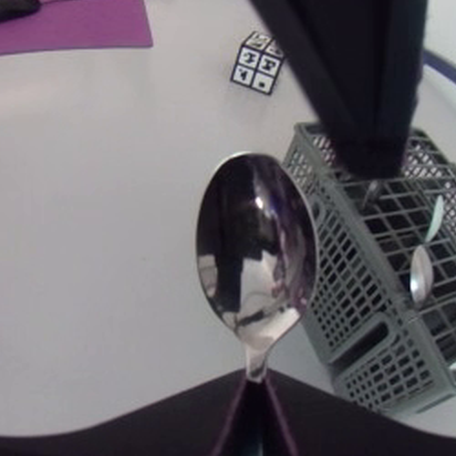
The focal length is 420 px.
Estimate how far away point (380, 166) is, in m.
0.085
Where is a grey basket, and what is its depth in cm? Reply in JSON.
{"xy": [389, 343], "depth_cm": 24.9}
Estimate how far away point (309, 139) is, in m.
0.288
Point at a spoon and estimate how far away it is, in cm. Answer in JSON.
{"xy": [254, 225], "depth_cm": 8.8}
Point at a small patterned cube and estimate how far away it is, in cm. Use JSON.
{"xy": [259, 55], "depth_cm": 48.5}
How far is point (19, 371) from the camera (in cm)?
25.3
